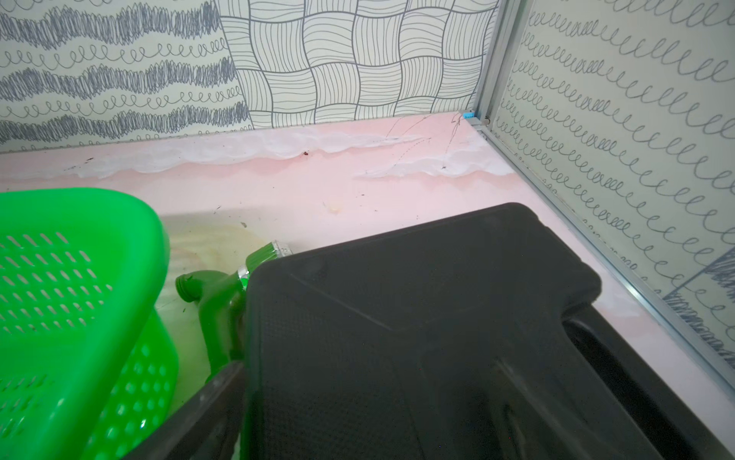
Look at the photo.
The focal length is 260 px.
Does reaching the basket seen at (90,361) mean moving the hand left or right? Tell me briefly.
Answer: Hmm, left.
Am I supposed to move up or down in my camera frame to point at the basket? Tell me briefly.
Answer: Looks like up.
